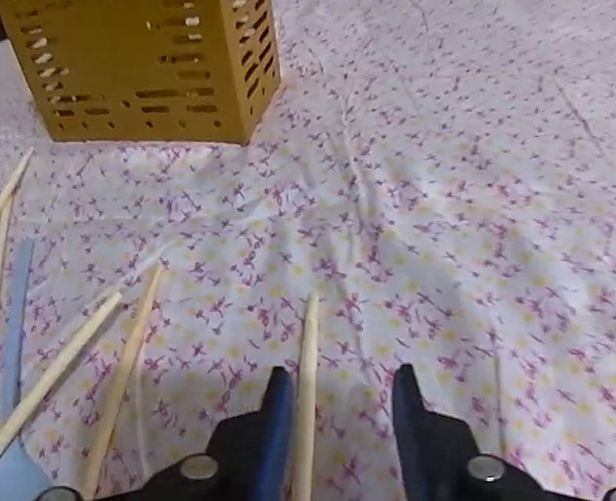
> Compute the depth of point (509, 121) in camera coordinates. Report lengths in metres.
about 0.25m
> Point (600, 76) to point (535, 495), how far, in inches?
about 13in
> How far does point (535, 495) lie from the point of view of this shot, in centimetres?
about 7cm
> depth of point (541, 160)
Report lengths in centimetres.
about 22cm
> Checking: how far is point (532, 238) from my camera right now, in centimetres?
about 19cm
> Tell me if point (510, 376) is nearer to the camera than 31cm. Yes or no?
yes
